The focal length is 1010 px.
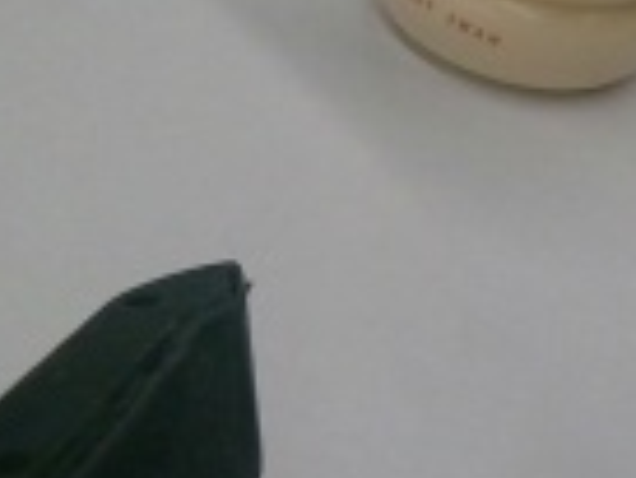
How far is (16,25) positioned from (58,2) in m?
0.018

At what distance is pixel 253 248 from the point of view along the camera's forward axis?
25.4 cm

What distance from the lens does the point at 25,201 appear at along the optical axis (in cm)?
25.7

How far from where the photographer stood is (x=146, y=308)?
0.089m

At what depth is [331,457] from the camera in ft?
0.691

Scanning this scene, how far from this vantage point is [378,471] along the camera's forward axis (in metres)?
0.209

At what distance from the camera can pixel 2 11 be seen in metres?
0.315

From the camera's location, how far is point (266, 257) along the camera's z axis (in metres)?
0.252

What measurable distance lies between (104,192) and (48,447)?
19.9 centimetres

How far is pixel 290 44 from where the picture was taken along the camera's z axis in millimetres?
324

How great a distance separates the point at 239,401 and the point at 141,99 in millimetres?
212

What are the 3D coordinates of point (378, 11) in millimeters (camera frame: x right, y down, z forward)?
(21, -77, 347)

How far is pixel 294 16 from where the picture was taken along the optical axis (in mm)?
337

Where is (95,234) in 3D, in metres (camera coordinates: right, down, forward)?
(-0.049, -0.001, 0.252)

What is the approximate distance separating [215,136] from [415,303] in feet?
0.251

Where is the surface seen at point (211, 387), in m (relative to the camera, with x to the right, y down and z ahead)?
(-0.008, 0.012, 0.086)

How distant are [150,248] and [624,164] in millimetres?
143

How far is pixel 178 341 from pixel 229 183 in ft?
0.621
